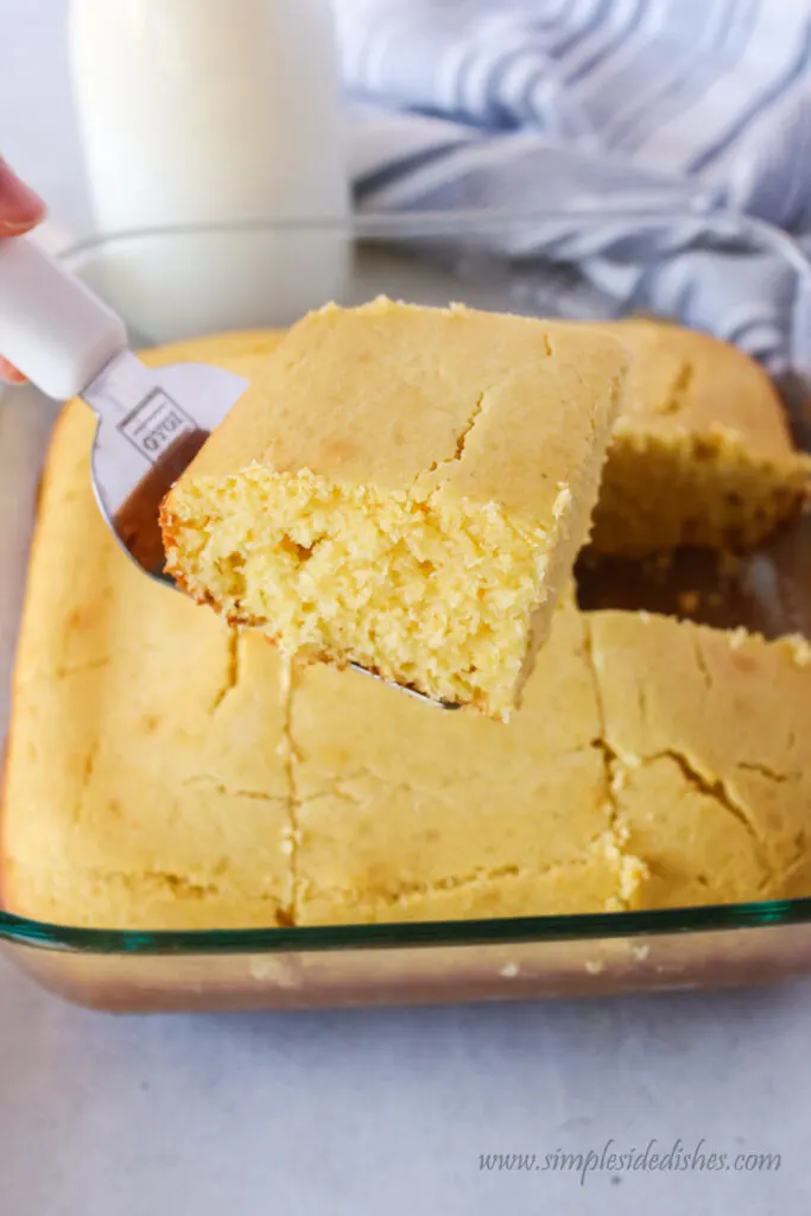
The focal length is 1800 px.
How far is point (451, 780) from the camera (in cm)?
32.3
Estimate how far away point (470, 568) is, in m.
0.285
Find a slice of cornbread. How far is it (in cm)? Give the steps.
Position in the image: (404, 493)
Edge pixels: (189, 591), (619, 387)
Apparent span = √((619 - 189)² + (591 - 387)²) = 476 px
Actual span ≈ 7.8 cm
Distance from the camera = focal length × actual span / apparent span = 1800 × 7.8 / 476 = 29.5 cm
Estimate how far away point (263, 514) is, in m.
0.290
